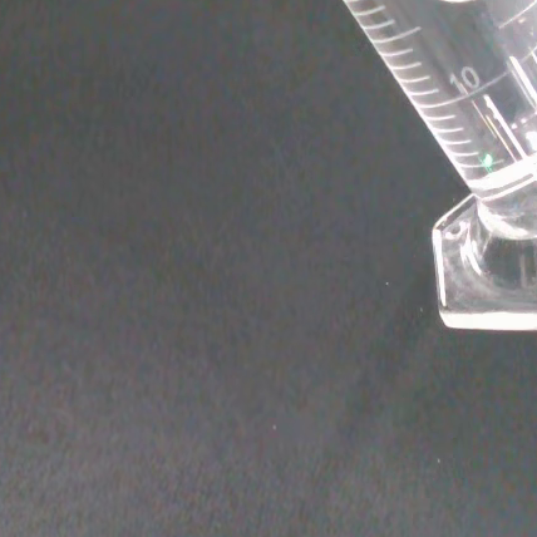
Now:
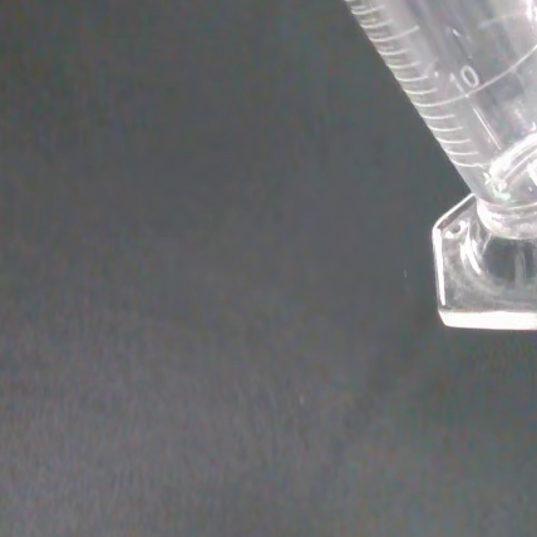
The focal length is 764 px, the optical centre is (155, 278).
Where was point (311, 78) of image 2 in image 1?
[275, 61]
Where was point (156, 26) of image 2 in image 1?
[96, 2]
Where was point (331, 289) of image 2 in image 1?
[305, 300]
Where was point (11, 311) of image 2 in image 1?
out of view
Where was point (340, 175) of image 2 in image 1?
[311, 170]
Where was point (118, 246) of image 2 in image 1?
[59, 251]
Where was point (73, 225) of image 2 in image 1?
[6, 227]
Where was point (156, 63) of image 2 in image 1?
[97, 43]
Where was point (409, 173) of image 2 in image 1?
[389, 169]
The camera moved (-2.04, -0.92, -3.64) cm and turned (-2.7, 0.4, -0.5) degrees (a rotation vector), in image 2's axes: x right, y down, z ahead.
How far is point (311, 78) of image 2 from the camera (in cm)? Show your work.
Match in image 1: (275, 61)
Lens distortion: small
Without the rotation = (275, 61) rotated by (2.7, -0.4, 0.5) degrees = (273, 23)
Shift in y = 23 - 78 = -55 px
Pixels from centre = 23 - 278 = -255 px
Depth = (focal length * move down - pixels from centre * move ahead) / shift = (764 * (-0.92) - (-255) * (-3.64)) / (-55) = (-702.88 - 928.2) / (-55) = -1631.08 / (-55) = 29.7 cm
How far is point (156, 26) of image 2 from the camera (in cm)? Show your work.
Match in image 1: (96, 2)
Lens distortion: small
Without the rotation = (96, 2) rotated by (2.7, -0.4, 0.5) degrees = (92, -40)
Shift in y = -40 - 26 = -66 px
Pixels from centre = -40 - 278 = -318 px
Depth = (focal length * move down - pixels from centre * move ahead) / shift = (764 * (-0.92) - (-318) * (-3.64)) / (-66) = (-702.88 - 1157.52) / (-66) = -1860.4 / (-66) = 28.2 cm
